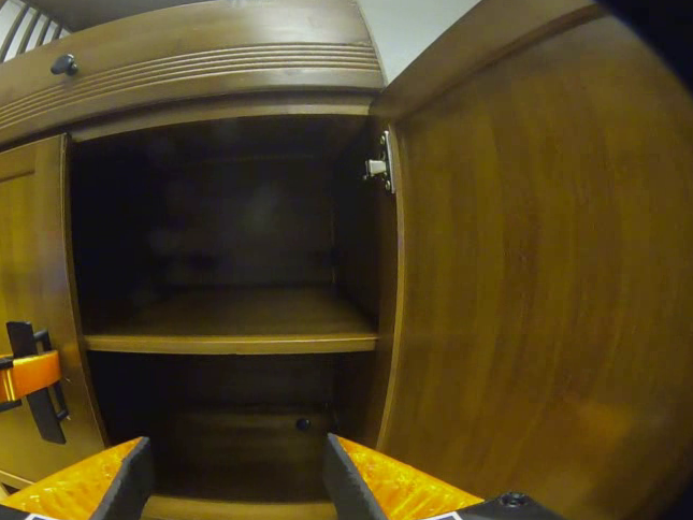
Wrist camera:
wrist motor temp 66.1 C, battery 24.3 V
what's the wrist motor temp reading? 66.1 C
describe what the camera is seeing An open brown wooden cabinet with one middle shelf and nothing obvious stored inside, with orange-and-black gripper fingers at the bottom of the view and another orange-and-black gripper at the handle on the left.
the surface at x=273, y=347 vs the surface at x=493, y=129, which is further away The surface at x=273, y=347
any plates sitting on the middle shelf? No, there are no plates on the shelf.
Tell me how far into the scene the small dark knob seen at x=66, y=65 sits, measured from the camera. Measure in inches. Roughly 7.5 inches
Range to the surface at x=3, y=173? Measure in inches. Roughly 7.9 inches
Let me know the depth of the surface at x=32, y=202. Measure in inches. Roughly 8.4 inches
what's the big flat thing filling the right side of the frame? an open wooden cabinet door
